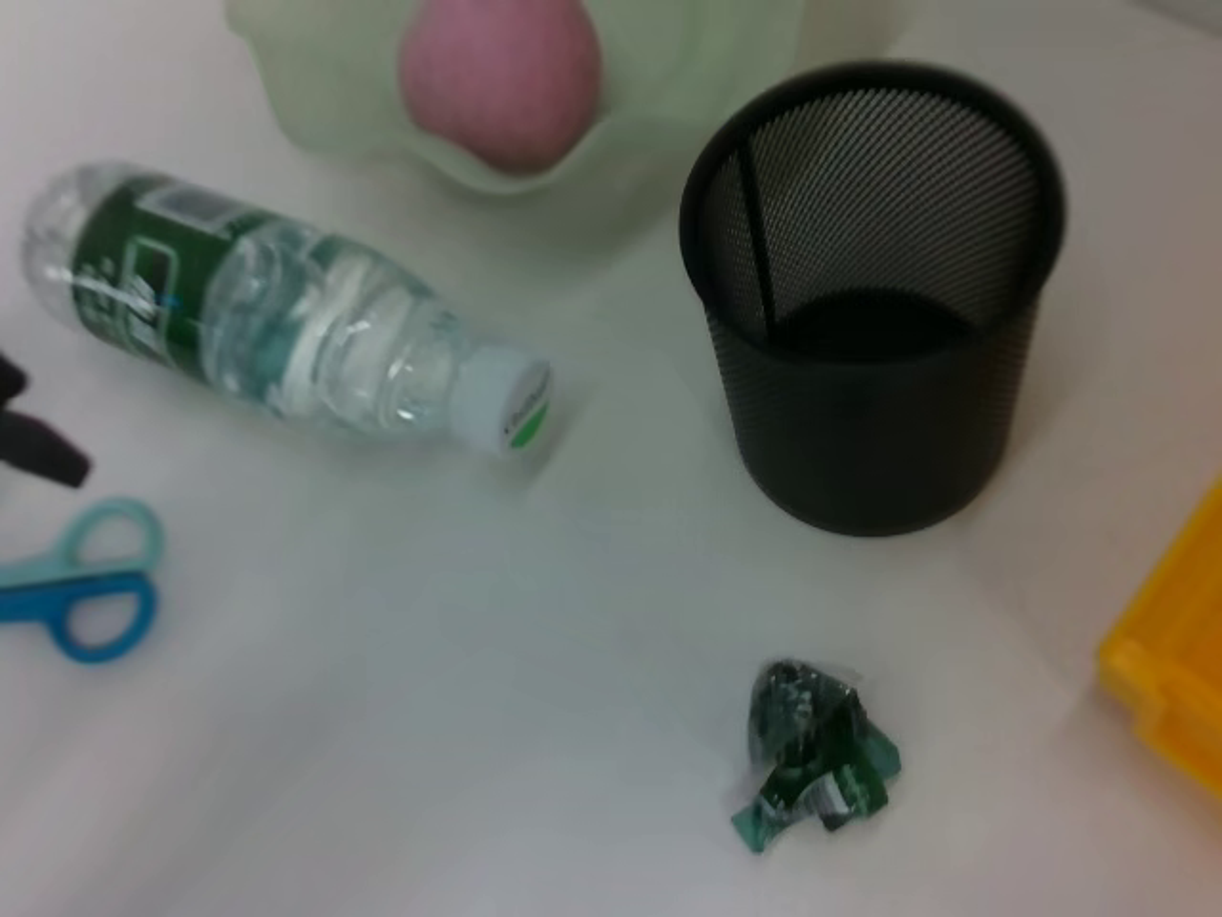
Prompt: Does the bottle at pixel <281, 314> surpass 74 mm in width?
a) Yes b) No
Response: b) No

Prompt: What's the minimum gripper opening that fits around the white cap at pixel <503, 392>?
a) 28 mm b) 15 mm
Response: a) 28 mm

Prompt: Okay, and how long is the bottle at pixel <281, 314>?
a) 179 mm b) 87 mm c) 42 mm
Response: a) 179 mm

